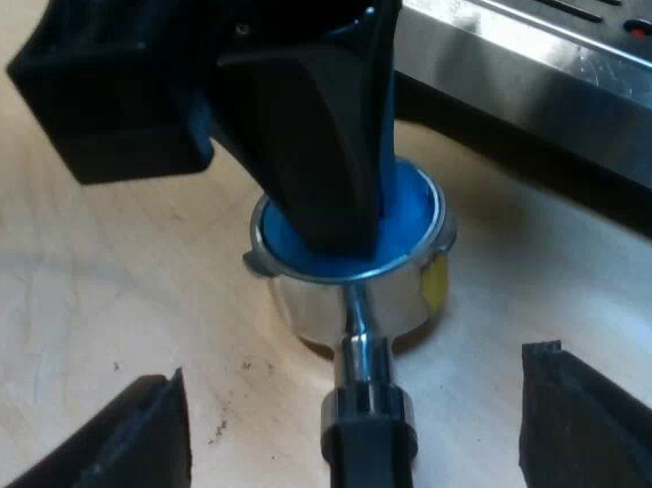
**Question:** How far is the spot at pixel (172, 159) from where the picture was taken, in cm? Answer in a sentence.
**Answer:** The spot at pixel (172, 159) appears at a camera distance of 10.7 centimetres.

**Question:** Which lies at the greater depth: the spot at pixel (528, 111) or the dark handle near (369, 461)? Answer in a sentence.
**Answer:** Of the spot at pixel (528, 111) and the dark handle near (369, 461), the more remote from the camera is the spot at pixel (528, 111).

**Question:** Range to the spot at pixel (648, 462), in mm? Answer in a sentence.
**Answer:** From the lens, the spot at pixel (648, 462) is about 77 millimetres away.

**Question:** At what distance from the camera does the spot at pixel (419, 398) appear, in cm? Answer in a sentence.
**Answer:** The distance between the lens and the spot at pixel (419, 398) is 21.4 centimetres.

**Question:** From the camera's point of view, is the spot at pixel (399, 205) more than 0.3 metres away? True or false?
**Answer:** false

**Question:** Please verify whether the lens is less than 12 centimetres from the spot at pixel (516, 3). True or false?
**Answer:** false

